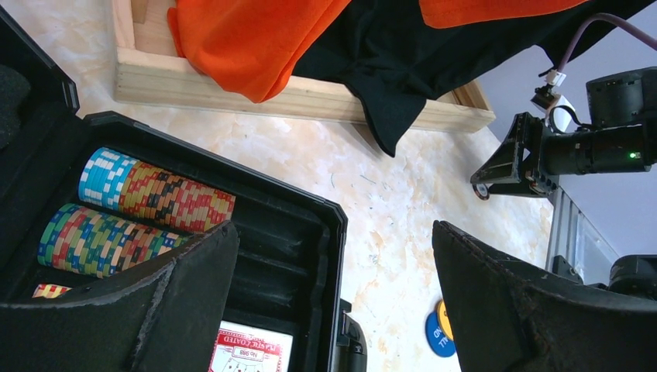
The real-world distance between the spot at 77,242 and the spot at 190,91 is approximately 16 cm.
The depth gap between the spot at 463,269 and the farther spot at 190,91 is 19 cm.
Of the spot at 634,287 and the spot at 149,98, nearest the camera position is the spot at 149,98.
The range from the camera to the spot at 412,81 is 48 cm.
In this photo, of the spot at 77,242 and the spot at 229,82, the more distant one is the spot at 229,82.
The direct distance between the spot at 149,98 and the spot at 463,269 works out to 30 cm.
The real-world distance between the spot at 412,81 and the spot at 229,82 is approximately 30 cm.
